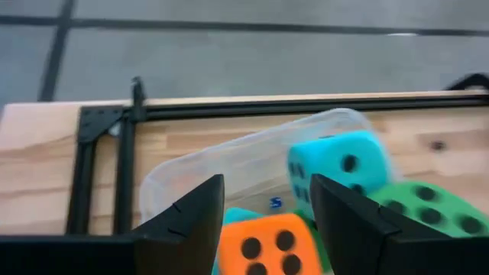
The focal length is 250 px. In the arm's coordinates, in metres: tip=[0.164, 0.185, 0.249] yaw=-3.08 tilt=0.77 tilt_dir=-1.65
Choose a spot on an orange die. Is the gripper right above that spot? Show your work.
Orange die: pixel (267, 247)
Spot straight below the gripper: (229, 227)
Gap right in the picture ≈ 0.020 m
Gap up in the picture ≈ -0.026 m
Picture right, in the arm's axes = (cos(yaw), sin(yaw)) = (cos(-3.08), sin(-3.08)) = (-0.998, -0.062)
Picture up, in the arm's axes = (-sin(yaw), cos(yaw)) = (0.062, -0.998)
Move = gap right · picture right + gap up · picture up = 0.020 · (-0.998, -0.062) + (-0.026) · (0.062, -0.998) = (-0.022, 0.025) m
New position = tip + move = (0.164, 0.185) + (-0.022, 0.025) = (0.142, 0.210) m
Distance to move = √((-0.022)² + 0.025²) = 0.033 m
Lined up (within 0.02 m)? 0.033 ≥ 0.02, so no
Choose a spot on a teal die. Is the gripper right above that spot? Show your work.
Teal die: pixel (345, 156)
Spot straight below the gripper: (229, 227)
Gap right in the picture ≈ 0.094 m
Gap up in the picture ≈ 0.050 m
Picture right, in the arm's axes = (cos(yaw), sin(yaw)) = (cos(-3.08), sin(-3.08)) = (-0.998, -0.062)
Picture up, in the arm's axes = (-sin(yaw), cos(yaw)) = (0.062, -0.998)
Move = gap right · picture right + gap up · picture up = 0.094 · (-0.998, -0.062) + 0.050 · (0.062, -0.998) = (-0.091, -0.056) m
New position = tip + move = (0.164, 0.185) + (-0.091, -0.056) = (0.073, 0.129) m
Distance to move = √((-0.091)² + (-0.056)²) = 0.107 m
Lined up (within 0.02 m)? 0.107 ≥ 0.02, so no
